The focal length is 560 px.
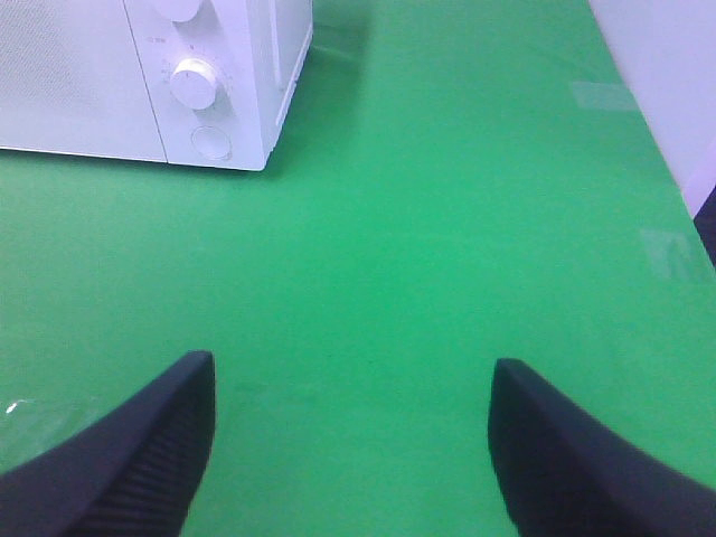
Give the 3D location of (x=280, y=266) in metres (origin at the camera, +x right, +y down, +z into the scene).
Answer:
(-0.065, 0.016, 0.465)

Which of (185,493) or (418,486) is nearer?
(185,493)

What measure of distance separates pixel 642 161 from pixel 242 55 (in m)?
0.408

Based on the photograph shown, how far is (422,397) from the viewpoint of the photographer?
1.266ft

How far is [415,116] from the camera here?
2.029ft

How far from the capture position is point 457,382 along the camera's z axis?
0.395 meters

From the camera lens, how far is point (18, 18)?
1.411 ft

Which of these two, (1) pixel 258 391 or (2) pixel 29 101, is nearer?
(1) pixel 258 391

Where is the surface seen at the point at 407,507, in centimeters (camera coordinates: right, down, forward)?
(3.0, 15.5, 33.7)

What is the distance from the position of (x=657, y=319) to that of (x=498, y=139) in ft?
0.806

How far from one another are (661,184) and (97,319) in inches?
20.50

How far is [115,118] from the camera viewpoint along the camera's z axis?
1.611 ft

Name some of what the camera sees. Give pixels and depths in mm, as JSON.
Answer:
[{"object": "pale wall", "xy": [671, 78], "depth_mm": 587}]

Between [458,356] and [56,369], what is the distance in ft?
0.932

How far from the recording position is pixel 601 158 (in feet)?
1.890

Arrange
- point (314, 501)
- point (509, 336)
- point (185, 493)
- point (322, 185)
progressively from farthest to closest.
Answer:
1. point (322, 185)
2. point (509, 336)
3. point (314, 501)
4. point (185, 493)

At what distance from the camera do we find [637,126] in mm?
615

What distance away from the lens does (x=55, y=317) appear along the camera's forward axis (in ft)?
1.393
